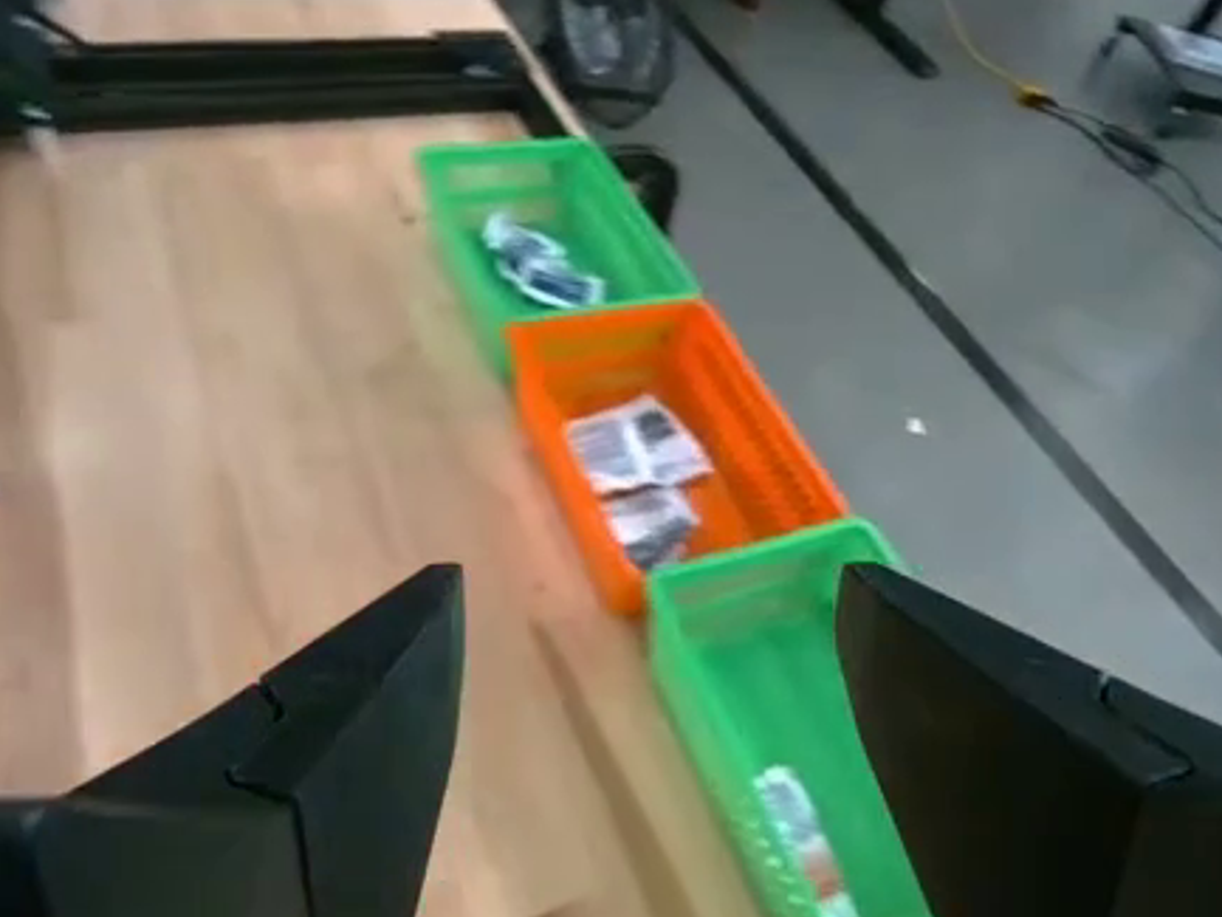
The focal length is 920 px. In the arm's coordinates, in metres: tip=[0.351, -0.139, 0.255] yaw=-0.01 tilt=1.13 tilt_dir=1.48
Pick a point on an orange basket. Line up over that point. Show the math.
Orange basket: pixel (658, 351)
Where the gripper would land: below the image
Offset right in the image ~ 0.068 m
Offset up in the image ~ 0.314 m
Image right, in the arm's axes = (cos(yaw), sin(yaw)) = (cos(-0.01), sin(-0.01)) = (1.000, -0.010)
Image up, in the arm's axes = (-sin(yaw), cos(yaw)) = (0.010, 1.000)
Move = offset right * image right + offset up * image up = 0.068 * (1.000, -0.010) + 0.314 * (0.010, 1.000) = (0.071, 0.313) m
New position = tip + move = (0.351, -0.139) + (0.071, 0.313) = (0.422, 0.174) m
Length of the move = sqrt(0.071**2 + 0.313**2) = 0.321 m
Lined up to begin with (within 0.02 m)? 0.321 >= 0.02, so no
